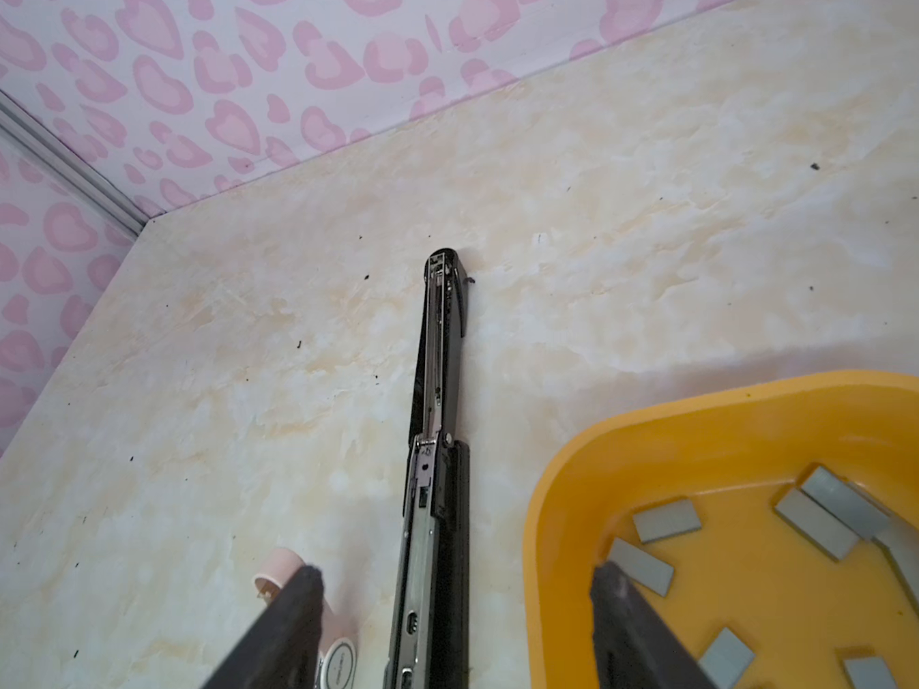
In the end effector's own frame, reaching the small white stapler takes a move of 5.8 cm to the left, 16.4 cm down and 7.5 cm forward.
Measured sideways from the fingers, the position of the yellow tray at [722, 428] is 11.1 cm to the right.
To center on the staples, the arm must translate right.
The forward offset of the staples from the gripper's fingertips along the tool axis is 7.0 cm.
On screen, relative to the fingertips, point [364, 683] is lower.
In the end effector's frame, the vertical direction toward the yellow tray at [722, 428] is down.
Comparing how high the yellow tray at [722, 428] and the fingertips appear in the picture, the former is higher.
